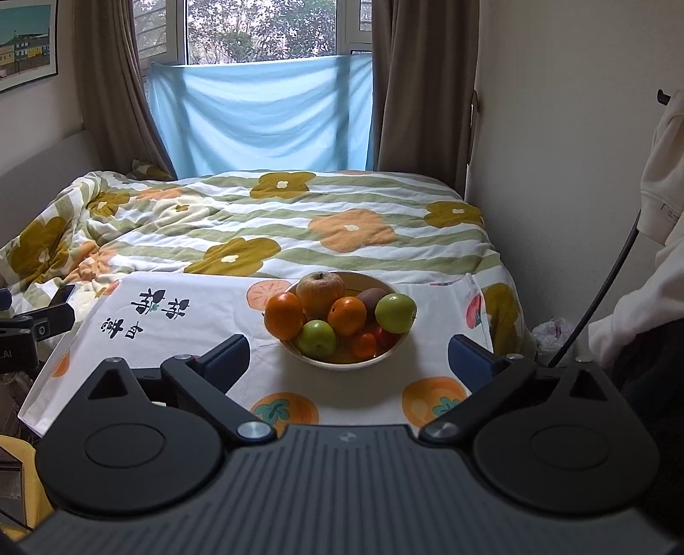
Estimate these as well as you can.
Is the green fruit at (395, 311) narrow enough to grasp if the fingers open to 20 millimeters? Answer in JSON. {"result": false}
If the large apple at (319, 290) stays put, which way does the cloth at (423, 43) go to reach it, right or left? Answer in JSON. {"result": "left"}
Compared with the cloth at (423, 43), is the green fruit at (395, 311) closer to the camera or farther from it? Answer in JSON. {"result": "closer"}
